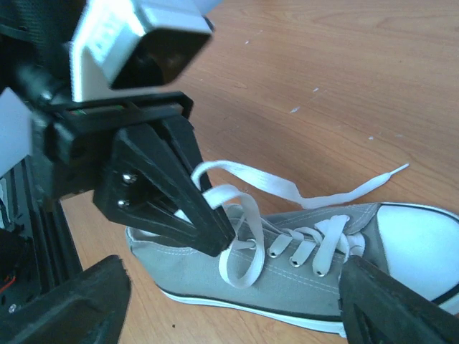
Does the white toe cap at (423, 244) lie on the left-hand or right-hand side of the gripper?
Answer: right
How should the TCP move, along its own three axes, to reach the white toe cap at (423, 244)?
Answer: right: 0.118 meters, down: 0.044 meters and forward: 0.067 meters
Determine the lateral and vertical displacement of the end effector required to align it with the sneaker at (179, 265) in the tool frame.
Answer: left: 0.043 meters and down: 0.094 meters
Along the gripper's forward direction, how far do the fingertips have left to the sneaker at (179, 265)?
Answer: 0.099 meters
